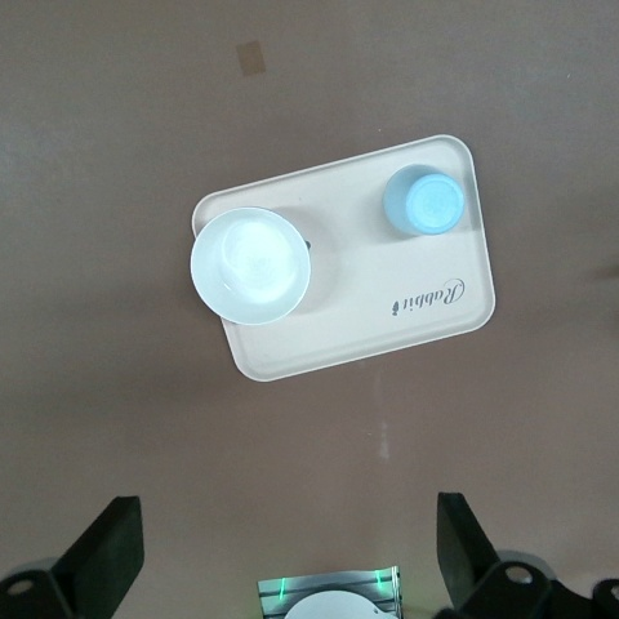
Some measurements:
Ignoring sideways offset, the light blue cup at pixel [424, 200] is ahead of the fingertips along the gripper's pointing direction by 30 cm.
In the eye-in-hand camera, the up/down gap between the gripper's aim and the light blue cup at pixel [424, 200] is 14 cm up.
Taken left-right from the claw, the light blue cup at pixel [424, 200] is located 10 cm to the right.
